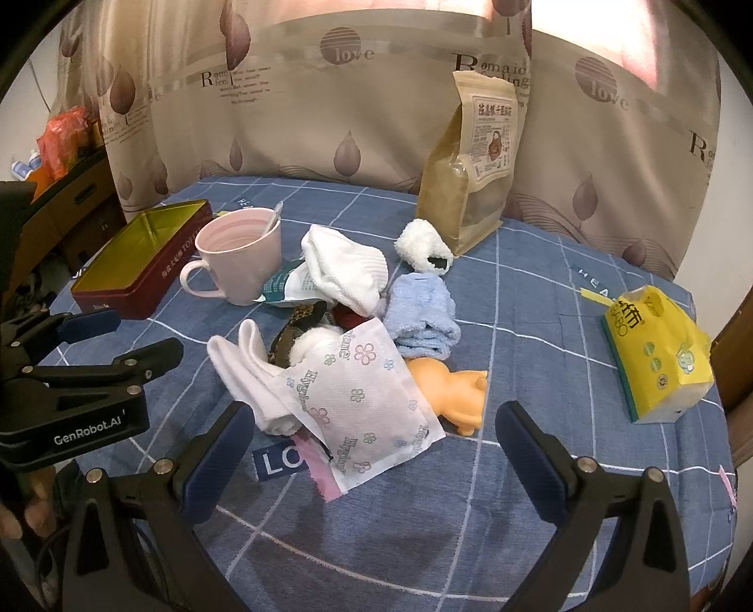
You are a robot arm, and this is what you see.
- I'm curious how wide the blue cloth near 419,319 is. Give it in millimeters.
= 54
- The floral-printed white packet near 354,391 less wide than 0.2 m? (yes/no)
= yes
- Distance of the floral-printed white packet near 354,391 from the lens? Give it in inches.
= 6.9
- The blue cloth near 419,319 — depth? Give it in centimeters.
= 21.3
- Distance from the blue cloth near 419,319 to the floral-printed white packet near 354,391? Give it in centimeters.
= 7.4
